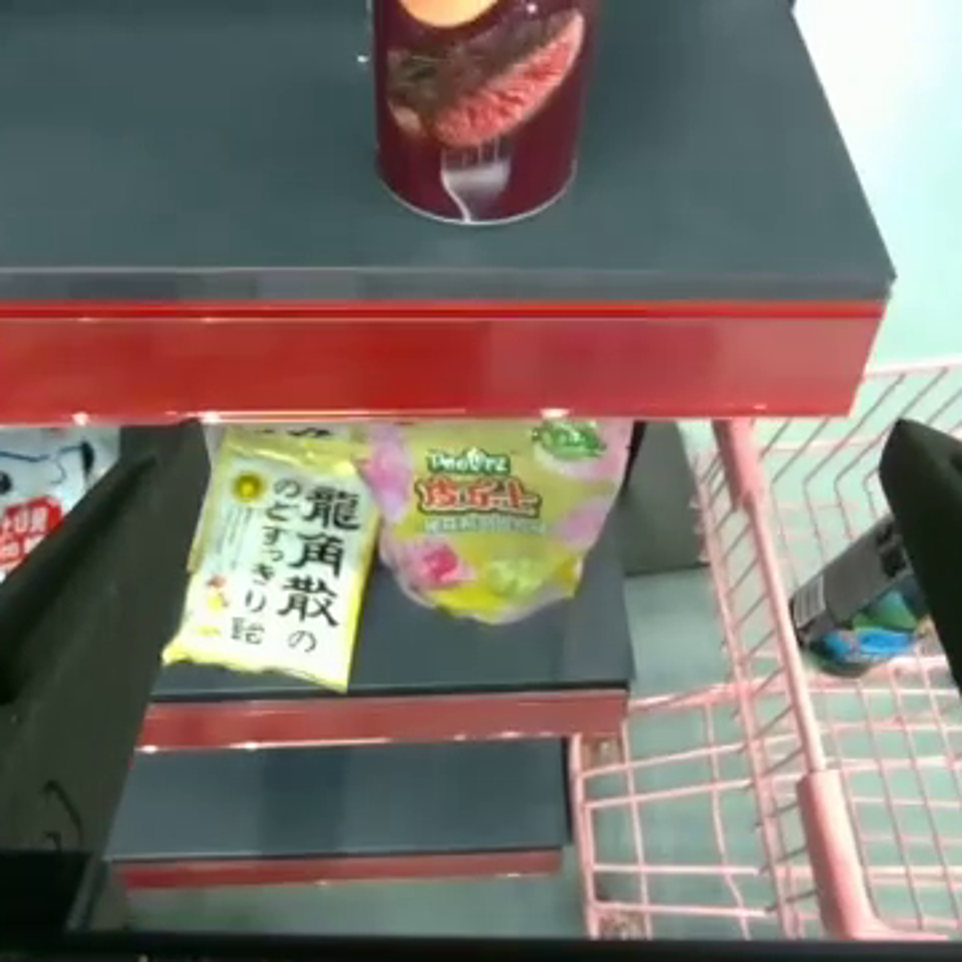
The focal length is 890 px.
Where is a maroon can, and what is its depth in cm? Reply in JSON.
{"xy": [479, 57], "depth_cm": 21.8}
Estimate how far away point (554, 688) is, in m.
0.635
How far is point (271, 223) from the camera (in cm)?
26.6
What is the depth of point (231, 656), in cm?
61.9
